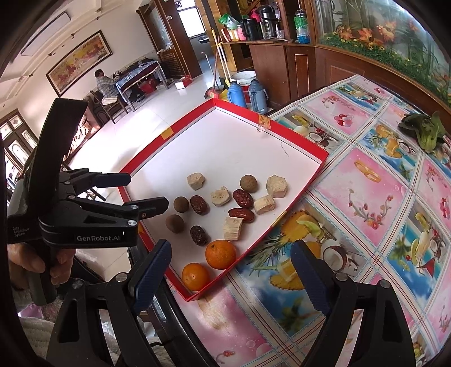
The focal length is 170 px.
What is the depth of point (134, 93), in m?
2.84
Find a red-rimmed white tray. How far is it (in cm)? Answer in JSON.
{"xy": [218, 142], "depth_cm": 29.2}
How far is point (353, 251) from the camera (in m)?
0.16
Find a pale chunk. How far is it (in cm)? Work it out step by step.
Pixel: (263, 204)
Edges: (254, 208), (273, 200)
Span in pixels = sqrt((273 - 254)**2 + (208 - 200)**2) = 21 px
True span ~ 2.5 cm
Depth = focal length * true span / span in pixels = 170 * 2.5 / 21 = 20.2 cm
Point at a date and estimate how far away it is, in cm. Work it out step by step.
Pixel: (243, 198)
Edges: (236, 189), (250, 208)
Span in pixels = sqrt((250 - 236)**2 + (208 - 189)**2) = 24 px
True span ~ 2.9 cm
Depth = focal length * true span / span in pixels = 170 * 2.9 / 24 = 20.5 cm
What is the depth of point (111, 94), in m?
2.43
